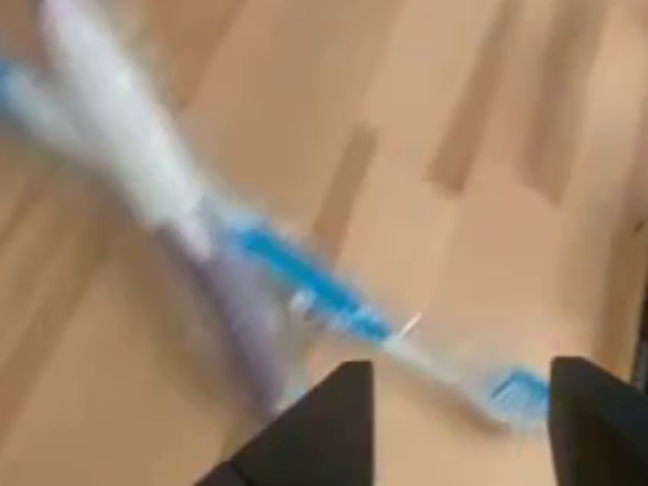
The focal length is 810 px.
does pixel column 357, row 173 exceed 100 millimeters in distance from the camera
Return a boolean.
True
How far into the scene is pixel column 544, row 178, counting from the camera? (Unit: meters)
0.277 meters.
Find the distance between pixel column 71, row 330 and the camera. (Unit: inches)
That's 6.8 inches.
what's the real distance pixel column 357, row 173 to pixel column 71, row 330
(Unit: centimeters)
About 9.0 centimeters, straight-line.
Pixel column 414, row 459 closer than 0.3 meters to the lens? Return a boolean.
True
